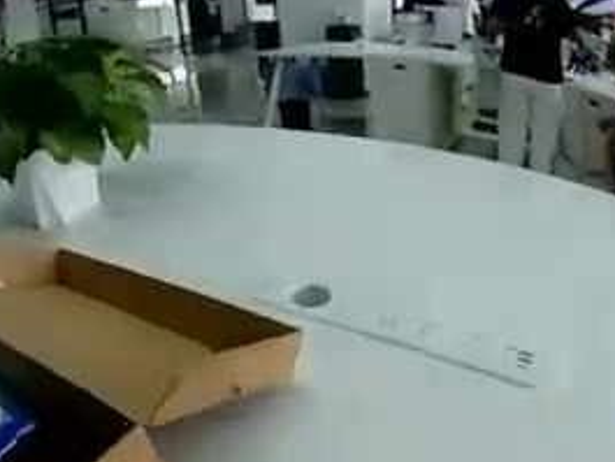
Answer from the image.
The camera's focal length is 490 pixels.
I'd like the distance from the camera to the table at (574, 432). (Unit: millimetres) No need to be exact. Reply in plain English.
321 mm or so.
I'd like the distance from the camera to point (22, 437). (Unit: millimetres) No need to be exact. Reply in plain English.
276 mm or so.
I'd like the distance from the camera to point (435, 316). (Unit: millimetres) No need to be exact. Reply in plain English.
455 mm or so.
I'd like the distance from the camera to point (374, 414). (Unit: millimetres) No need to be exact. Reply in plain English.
343 mm or so.
